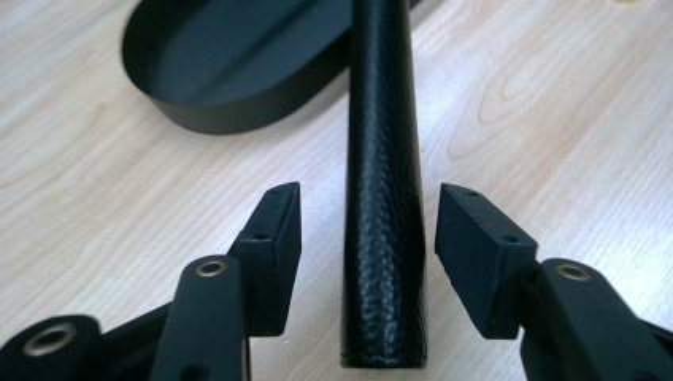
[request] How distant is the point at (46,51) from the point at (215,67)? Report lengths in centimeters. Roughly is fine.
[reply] Around 17 centimeters, point to point.
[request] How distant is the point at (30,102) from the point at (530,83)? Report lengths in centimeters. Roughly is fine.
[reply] Around 36 centimeters, point to point.
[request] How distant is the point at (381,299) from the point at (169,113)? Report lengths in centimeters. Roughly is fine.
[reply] Around 20 centimeters, point to point.
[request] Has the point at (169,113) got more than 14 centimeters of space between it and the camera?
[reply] Yes.
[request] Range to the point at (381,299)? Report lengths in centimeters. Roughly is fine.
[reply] Depth: 9 centimeters.
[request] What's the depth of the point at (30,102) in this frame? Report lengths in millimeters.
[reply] Close to 271 millimeters.
